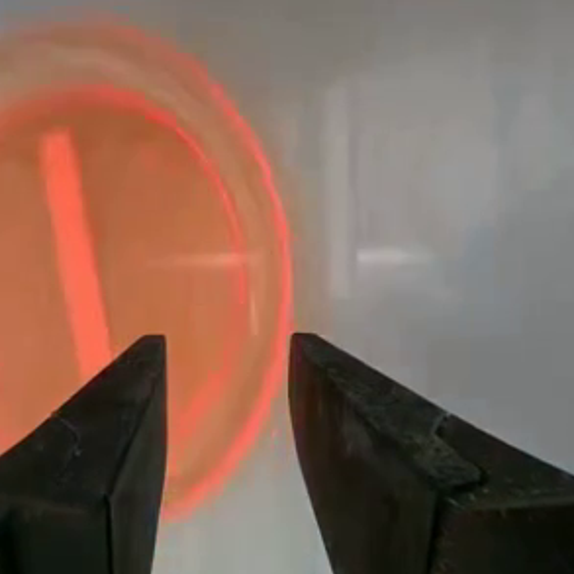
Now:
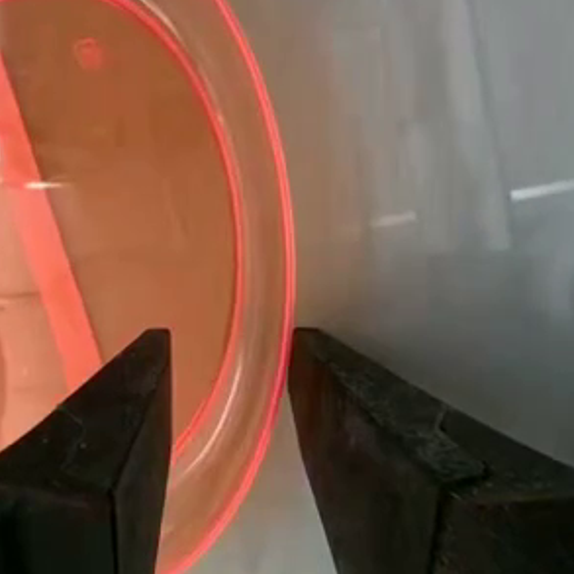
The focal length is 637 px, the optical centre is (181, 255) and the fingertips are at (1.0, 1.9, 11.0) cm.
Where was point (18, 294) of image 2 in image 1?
[43, 299]
